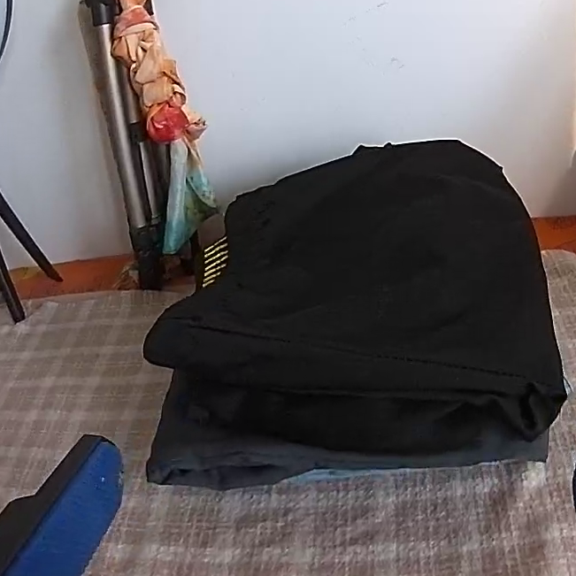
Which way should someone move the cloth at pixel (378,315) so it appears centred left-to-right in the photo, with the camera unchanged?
left

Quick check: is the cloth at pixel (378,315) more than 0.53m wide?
no

